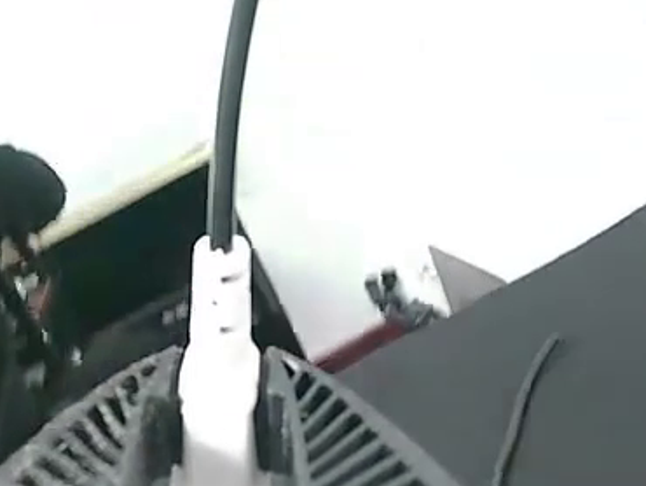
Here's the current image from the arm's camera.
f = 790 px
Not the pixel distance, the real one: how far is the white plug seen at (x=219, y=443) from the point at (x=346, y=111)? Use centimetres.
~126.4 cm
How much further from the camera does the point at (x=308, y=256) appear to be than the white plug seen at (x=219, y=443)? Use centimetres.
~141.2 cm
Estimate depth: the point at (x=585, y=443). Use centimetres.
~35.6 cm
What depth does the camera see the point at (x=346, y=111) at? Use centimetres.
~135.5 cm
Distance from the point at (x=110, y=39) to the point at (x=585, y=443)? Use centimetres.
~129.0 cm
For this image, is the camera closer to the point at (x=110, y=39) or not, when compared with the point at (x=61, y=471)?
nope
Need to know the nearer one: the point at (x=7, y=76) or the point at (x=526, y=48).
the point at (x=526, y=48)
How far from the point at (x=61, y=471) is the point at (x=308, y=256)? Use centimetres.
~144.0 cm
